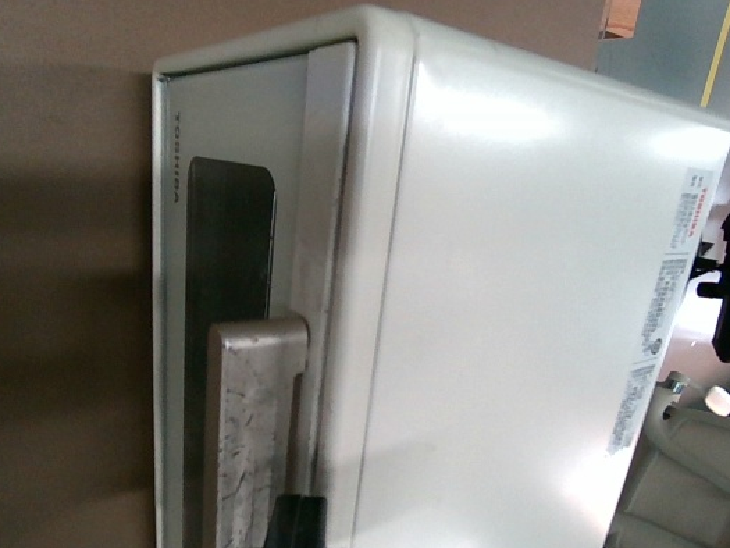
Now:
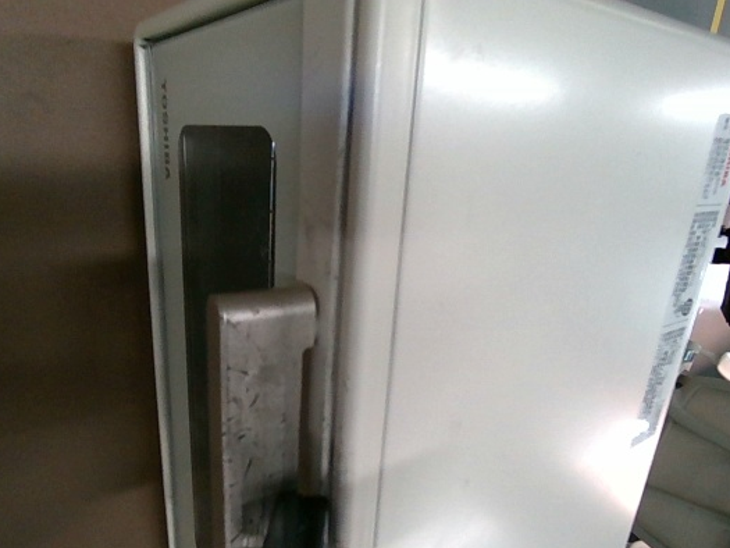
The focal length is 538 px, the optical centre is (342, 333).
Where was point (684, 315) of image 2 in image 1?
[653, 353]
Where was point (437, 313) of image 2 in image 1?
[415, 346]
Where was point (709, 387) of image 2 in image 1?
[696, 419]
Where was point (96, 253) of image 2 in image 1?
[104, 267]
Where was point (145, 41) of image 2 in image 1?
[162, 75]
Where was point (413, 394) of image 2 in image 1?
[391, 417]
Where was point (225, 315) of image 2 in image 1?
[228, 343]
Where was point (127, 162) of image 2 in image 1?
[138, 182]
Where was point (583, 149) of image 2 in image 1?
[556, 202]
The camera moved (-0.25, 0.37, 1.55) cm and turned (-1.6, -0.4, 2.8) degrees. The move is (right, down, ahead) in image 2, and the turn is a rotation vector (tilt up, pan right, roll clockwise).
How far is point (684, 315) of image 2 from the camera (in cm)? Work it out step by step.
Same point in image 1: (653, 353)
Lens distortion: small
Without the rotation = (653, 353) rotated by (1.6, 0.4, -2.8) degrees = (658, 323)
Shift in x = 658 − 684 = -26 px
Pixels from centre = 658 − 342 = 316 px
Depth = (focal length × move right − pixels from centre × move ahead) ÷ shift = (538 × (-0.25) − 316 × 1.55) ÷ (-26) = (-134.5 − 489.8) ÷ (-26) = -624.3 ÷ (-26) = 24.0 cm
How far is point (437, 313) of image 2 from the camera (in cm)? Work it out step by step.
Same point in image 1: (415, 346)
Lens distortion: small
Without the rotation = (415, 346) rotated by (1.6, 0.4, -2.8) degrees = (419, 327)
Shift in x = 419 − 437 = -18 px
Pixels from centre = 419 − 342 = 77 px
Depth = (focal length × move right − pixels from centre × move ahead) ÷ shift = (538 × (-0.25) − 77 × 1.55) ÷ (-18) = (-134.5 − 119.35) ÷ (-18) = -253.85 ÷ (-18) = 14.1 cm
